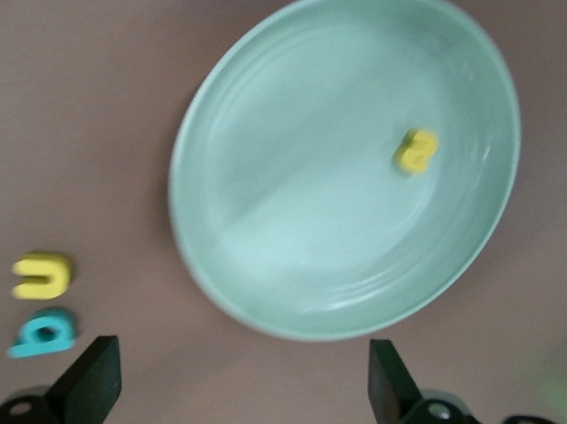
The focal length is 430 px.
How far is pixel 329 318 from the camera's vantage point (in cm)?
27.5

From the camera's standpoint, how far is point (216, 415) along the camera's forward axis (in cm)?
30.5

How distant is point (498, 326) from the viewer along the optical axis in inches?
13.57

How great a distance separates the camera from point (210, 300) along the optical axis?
10.46 inches

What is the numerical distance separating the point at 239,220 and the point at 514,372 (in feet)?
0.955

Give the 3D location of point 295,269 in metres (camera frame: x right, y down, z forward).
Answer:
(0.007, 0.035, 0.265)

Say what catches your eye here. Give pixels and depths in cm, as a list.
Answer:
- pale green plate (285, 258): 26.0 cm

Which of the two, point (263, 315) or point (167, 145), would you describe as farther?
point (263, 315)

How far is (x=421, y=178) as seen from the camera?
265 millimetres

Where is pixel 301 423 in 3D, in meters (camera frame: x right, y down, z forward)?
(0.014, 0.161, 0.330)

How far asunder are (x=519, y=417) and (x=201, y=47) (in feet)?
0.631

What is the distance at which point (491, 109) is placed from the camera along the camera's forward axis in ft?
0.801

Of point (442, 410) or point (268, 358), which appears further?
point (268, 358)

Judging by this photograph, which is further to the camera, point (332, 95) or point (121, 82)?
point (332, 95)

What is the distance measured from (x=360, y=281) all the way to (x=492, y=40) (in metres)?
0.166

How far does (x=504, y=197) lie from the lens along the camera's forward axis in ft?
0.862

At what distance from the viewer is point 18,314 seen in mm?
237

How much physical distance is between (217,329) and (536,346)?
275 millimetres
